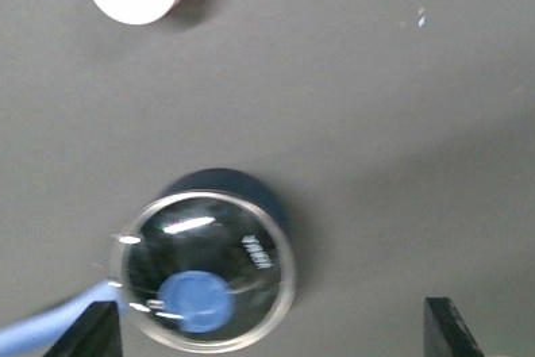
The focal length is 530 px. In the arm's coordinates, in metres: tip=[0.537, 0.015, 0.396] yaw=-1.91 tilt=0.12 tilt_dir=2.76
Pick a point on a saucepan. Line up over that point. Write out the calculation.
Saucepan: at (208, 258)
Where the gripper would land: (299, 115)
Offset right in the picture: about -0.087 m
Offset up in the picture: about -0.122 m
Picture right, in the arm's axes = (cos(yaw), sin(yaw)) = (cos(-1.91), sin(-1.91)) = (-0.333, -0.943)
Picture up, in the arm's axes = (-sin(yaw), cos(yaw)) = (0.943, -0.333)
Move = offset right * picture right + offset up * picture up = -0.087 * (-0.333, -0.943) + (-0.122) * (0.943, -0.333) = (-0.086, 0.123) m
New position = tip + move = (0.537, 0.015) + (-0.086, 0.123) = (0.451, 0.138) m
Distance to move = sqrt((-0.086)^2 + 0.123^2) = 0.150 m
Lined up before moving (within 0.02 m)? 0.150 >= 0.02, so no
